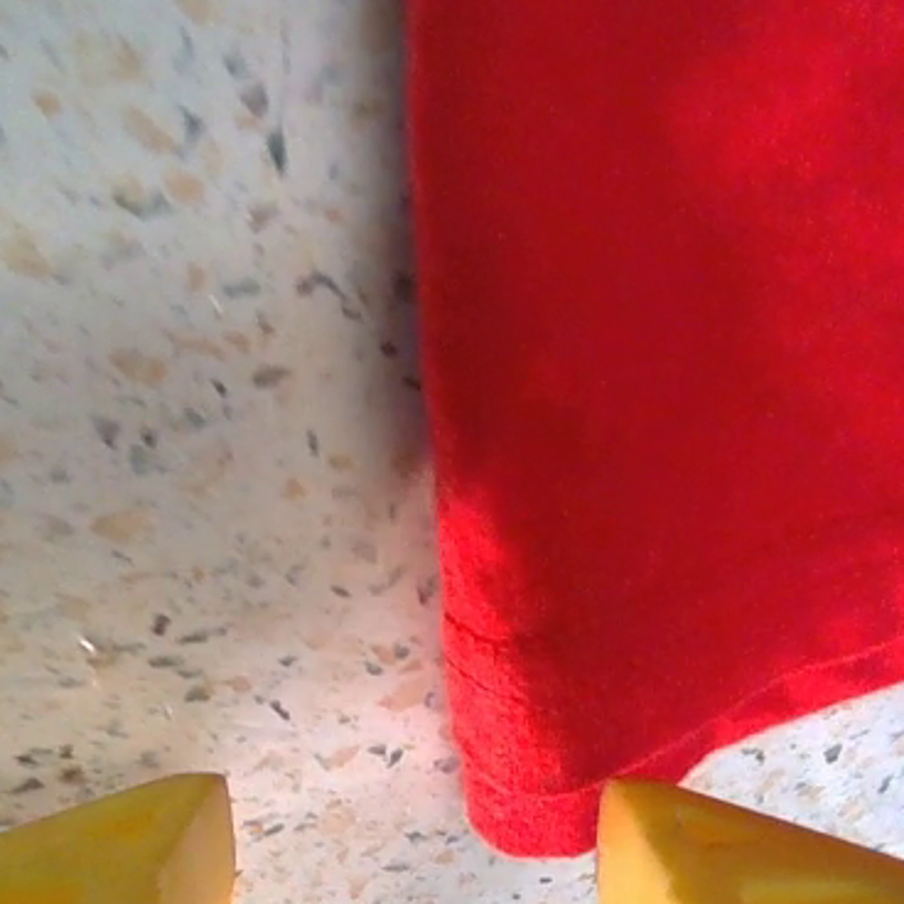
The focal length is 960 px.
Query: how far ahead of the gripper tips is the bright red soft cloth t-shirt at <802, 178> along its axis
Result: 1.0 in in the pointing direction.
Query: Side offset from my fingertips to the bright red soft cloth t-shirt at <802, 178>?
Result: That's 1.4 in to the right.
